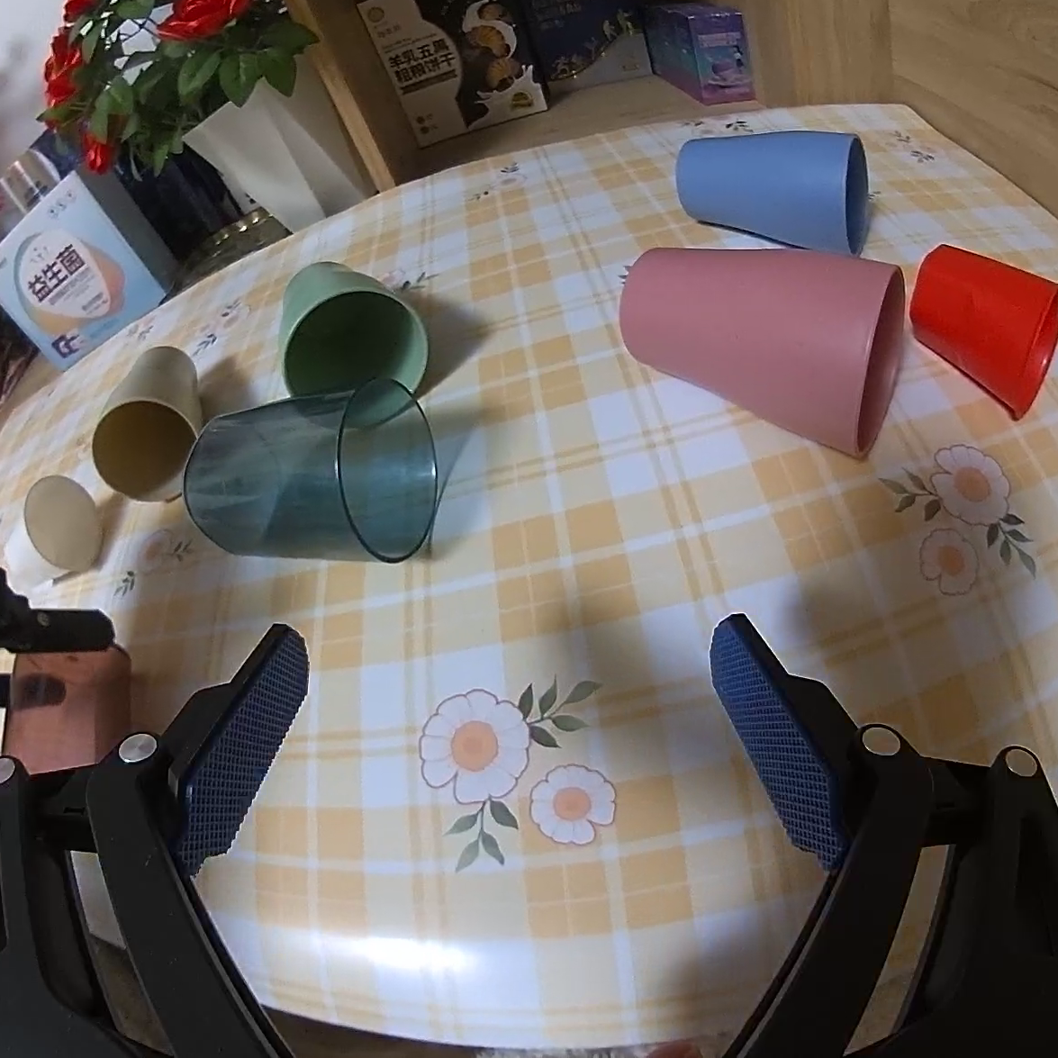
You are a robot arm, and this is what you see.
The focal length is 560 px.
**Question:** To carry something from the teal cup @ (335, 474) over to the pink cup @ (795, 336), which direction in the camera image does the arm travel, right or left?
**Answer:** Right

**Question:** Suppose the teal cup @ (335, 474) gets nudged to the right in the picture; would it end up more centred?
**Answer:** Yes

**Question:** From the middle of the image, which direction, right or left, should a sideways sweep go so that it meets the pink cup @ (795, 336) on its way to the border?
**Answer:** Right

